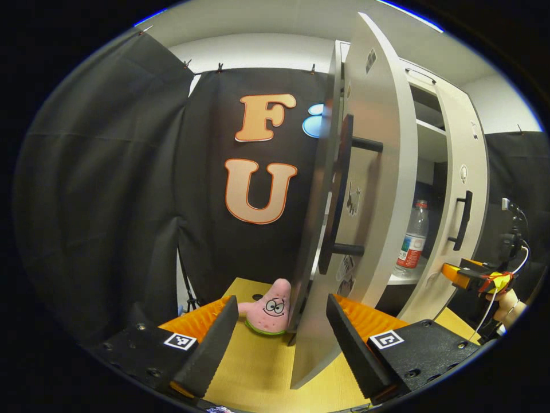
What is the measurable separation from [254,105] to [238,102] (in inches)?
3.74

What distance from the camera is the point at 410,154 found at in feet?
0.306

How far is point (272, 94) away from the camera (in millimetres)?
760

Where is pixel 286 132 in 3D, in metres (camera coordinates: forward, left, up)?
(0.756, -0.050, 0.373)

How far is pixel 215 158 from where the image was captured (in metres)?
0.795

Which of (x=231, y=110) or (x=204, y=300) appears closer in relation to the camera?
(x=231, y=110)

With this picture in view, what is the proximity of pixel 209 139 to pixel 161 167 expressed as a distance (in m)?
0.277

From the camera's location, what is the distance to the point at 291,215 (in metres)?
0.790

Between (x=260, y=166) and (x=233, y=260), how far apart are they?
0.522 meters

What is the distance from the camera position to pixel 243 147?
30.73 inches

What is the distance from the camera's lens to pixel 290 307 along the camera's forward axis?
431 mm

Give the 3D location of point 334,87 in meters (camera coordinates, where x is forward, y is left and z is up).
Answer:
(0.308, -0.128, 0.300)

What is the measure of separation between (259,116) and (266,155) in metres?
0.231

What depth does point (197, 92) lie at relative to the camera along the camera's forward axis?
772mm

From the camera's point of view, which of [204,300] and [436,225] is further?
[204,300]

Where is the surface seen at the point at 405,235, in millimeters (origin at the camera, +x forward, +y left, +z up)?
(367, -325, -81)

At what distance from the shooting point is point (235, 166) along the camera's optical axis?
2.577 ft

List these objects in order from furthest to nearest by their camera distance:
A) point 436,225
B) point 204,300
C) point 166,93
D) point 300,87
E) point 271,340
point 204,300 → point 300,87 → point 166,93 → point 436,225 → point 271,340

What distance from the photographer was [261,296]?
0.717m

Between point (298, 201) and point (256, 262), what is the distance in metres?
0.384

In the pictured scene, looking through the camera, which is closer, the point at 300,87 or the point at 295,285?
the point at 295,285

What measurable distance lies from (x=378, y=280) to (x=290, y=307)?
434 mm

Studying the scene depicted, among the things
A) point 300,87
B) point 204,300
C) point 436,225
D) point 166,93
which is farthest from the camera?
point 204,300
